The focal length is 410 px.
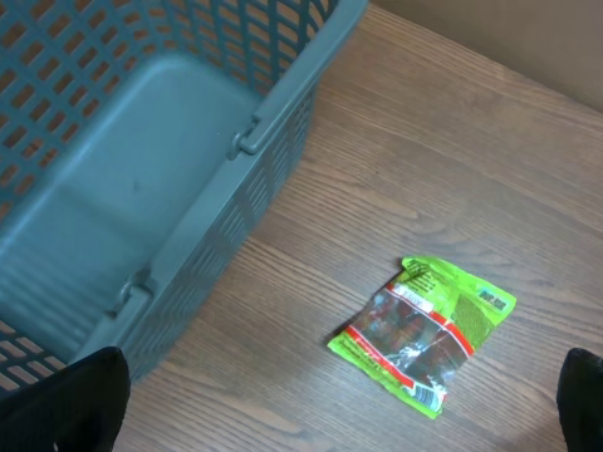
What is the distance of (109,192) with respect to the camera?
1.666ft

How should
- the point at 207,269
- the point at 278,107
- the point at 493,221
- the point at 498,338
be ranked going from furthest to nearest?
the point at 493,221
the point at 498,338
the point at 207,269
the point at 278,107

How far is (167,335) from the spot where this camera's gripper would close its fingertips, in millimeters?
331

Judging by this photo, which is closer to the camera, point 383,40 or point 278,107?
point 278,107

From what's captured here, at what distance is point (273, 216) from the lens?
0.508 metres

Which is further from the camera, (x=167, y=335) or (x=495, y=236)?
(x=495, y=236)

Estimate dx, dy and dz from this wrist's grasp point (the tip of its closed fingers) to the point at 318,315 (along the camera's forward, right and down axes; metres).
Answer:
(0.383, 0.013, 0.071)

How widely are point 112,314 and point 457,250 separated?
1.325 ft

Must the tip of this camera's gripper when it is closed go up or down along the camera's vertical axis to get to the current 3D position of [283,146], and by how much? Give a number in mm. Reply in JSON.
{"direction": "up", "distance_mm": 99}

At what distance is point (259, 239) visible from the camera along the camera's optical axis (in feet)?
1.648

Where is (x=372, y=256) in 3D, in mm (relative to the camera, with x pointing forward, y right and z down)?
(492, 87, 37)

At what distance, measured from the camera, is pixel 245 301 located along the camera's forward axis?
0.486 meters

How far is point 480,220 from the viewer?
49.7 cm

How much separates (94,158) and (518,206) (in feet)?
1.742

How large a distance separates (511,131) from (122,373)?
0.559m

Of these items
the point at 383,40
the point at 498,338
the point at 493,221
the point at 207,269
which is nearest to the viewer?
the point at 207,269

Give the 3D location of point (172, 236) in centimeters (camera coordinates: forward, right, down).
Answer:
(21.4, -6.5, 0.5)

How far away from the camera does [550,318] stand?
46.5 cm

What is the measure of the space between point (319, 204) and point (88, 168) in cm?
28.3

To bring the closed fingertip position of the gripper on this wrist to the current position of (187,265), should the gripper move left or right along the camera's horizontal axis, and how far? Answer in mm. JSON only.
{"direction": "left", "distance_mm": 68}

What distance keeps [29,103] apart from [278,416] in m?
0.411

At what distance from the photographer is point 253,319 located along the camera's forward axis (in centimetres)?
48.0

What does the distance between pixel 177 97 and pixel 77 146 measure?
5.22 inches

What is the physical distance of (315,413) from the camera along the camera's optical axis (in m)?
0.454

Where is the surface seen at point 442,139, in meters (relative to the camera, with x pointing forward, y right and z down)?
(0.524, 0.187, -0.114)

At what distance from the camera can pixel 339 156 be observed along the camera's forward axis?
523 millimetres

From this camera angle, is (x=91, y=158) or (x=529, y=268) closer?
(x=529, y=268)
